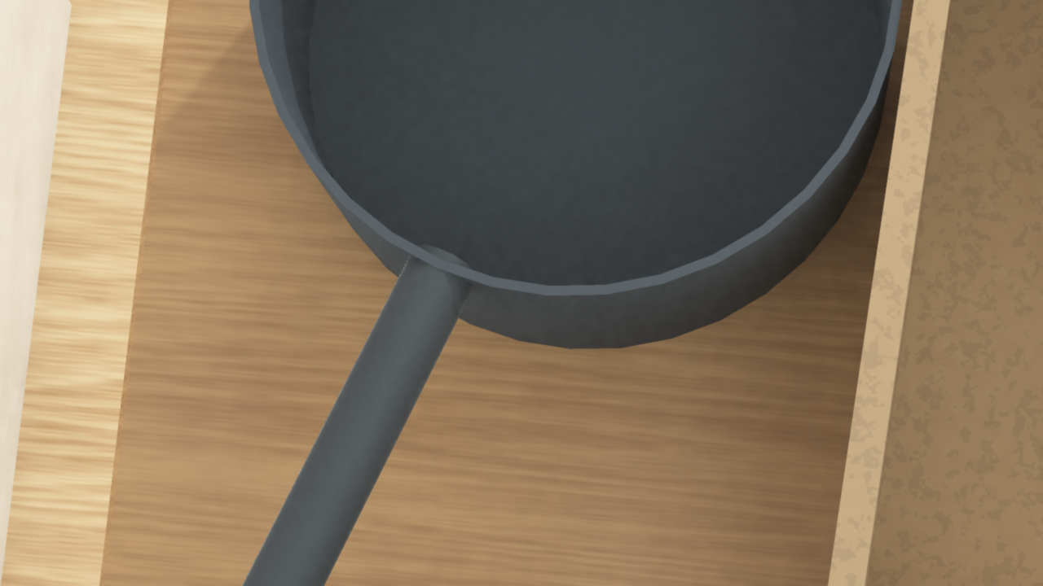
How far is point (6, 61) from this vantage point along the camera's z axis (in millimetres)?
2183

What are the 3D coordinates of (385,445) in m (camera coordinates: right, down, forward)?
(-0.041, 0.046, 1.358)

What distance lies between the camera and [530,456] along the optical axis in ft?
4.841

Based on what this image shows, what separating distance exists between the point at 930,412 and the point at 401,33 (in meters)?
0.214

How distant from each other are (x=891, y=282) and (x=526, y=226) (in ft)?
0.556

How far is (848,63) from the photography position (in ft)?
4.881

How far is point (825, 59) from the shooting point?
1.489 metres

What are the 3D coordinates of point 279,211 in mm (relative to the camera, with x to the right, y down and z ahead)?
(-79, -27, 1496)

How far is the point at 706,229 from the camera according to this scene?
1.481 metres

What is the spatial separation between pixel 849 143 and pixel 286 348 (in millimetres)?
221

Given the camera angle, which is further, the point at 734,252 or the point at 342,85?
the point at 342,85

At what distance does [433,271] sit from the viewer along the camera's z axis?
1371 mm

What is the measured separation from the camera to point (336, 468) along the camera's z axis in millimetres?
1350

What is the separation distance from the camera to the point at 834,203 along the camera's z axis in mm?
1439

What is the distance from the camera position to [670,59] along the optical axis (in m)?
1.492

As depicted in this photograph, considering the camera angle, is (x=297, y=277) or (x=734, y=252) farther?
(x=297, y=277)

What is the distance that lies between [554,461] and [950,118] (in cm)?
17.1

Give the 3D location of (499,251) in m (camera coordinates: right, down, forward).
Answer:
(-0.007, -0.014, 1.484)

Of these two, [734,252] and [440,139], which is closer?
[734,252]

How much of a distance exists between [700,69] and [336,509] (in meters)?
0.229
